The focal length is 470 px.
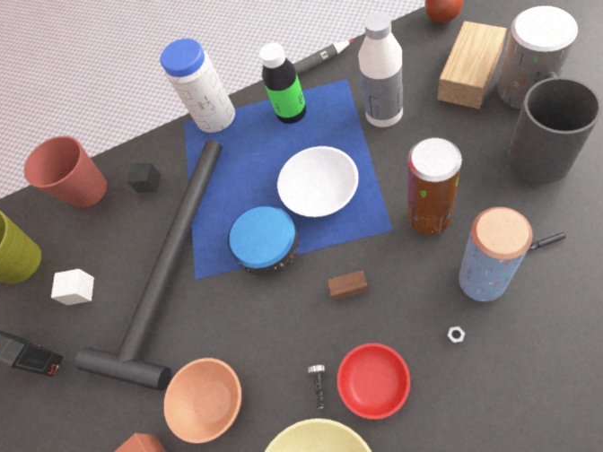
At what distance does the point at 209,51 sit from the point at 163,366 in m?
1.66

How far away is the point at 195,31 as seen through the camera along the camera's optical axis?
201.1cm

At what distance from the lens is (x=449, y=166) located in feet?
1.49

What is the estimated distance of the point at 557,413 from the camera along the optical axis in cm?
45.8

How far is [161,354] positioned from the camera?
574mm

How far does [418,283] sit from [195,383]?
0.919 ft

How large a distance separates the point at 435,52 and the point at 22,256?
641 mm

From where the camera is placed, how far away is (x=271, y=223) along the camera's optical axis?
581 mm

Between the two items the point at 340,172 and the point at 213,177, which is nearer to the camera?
the point at 340,172

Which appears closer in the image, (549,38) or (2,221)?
(549,38)

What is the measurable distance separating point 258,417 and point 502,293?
301 mm

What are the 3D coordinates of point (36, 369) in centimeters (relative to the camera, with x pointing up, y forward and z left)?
(-16.5, 56.4, 30.5)

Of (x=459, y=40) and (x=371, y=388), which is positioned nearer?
(x=371, y=388)

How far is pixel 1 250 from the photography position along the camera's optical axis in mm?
597

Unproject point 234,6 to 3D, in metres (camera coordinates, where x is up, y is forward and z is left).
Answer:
(0.938, 2.035, 0.283)

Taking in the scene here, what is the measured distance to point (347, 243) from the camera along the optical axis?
0.59m

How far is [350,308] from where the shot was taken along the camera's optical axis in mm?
550
